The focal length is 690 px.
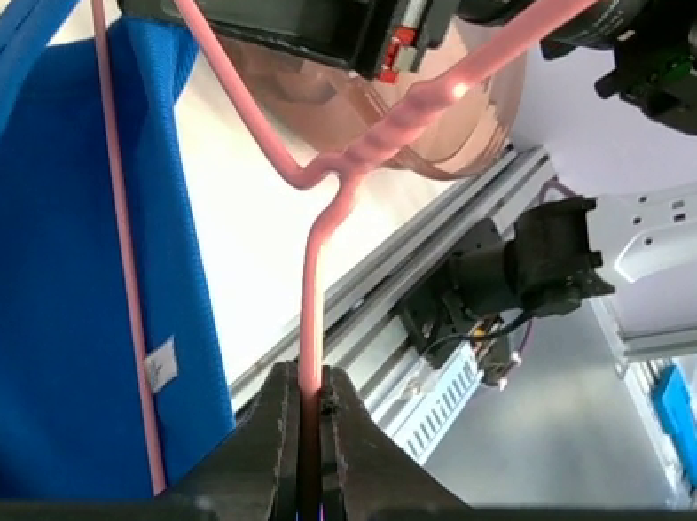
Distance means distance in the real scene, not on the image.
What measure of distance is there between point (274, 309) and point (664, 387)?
0.72 metres

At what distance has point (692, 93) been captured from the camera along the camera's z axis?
0.954 ft

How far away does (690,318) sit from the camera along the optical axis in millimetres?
872

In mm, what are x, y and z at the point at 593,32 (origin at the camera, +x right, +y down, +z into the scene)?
(98, -91, 280)

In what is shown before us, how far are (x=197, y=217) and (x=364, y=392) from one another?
18.8cm

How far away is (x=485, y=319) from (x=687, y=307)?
1.176 ft

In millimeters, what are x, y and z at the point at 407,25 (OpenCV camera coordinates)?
(19, -78, 233)

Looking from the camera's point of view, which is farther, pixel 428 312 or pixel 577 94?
pixel 577 94

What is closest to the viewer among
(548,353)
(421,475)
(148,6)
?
(421,475)

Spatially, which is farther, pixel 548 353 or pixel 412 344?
pixel 548 353

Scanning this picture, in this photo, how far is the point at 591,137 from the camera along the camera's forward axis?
0.85m

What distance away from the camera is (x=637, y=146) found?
0.83 meters

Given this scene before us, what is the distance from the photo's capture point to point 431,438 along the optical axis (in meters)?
0.58

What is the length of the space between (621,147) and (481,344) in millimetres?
345

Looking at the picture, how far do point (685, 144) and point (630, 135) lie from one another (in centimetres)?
6.0

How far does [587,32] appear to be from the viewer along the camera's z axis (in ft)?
0.92

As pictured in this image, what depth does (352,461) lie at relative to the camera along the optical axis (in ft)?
0.28

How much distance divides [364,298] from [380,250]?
51 mm

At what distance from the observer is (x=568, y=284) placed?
1.829ft

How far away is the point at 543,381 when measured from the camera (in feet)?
2.45

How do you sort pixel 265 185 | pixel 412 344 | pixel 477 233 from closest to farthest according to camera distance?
1. pixel 265 185
2. pixel 412 344
3. pixel 477 233

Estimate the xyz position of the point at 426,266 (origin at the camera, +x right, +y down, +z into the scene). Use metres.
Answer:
(0.068, 0.006, 0.615)

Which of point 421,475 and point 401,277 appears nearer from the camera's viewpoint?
point 421,475
